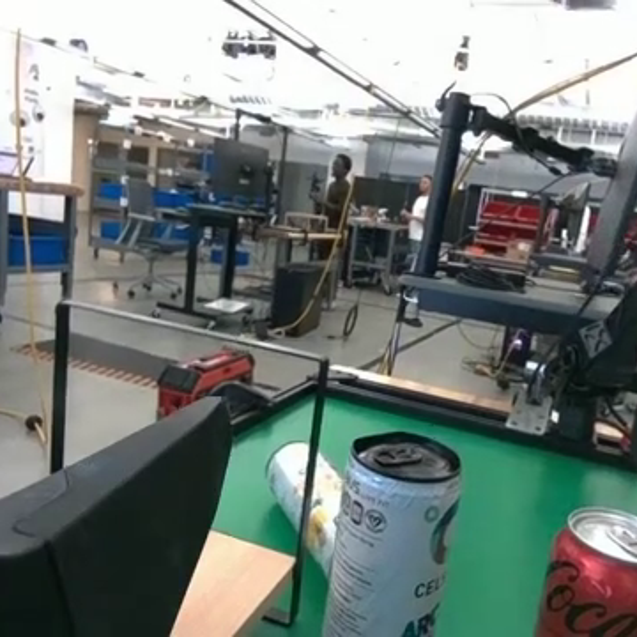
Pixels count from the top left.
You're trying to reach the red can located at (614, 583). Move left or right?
right

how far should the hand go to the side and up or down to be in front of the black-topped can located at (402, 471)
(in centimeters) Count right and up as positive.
(-0.1, -9.5)

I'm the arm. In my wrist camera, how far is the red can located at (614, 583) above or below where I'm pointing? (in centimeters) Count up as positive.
-14.6

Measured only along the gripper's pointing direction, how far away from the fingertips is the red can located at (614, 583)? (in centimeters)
11.1

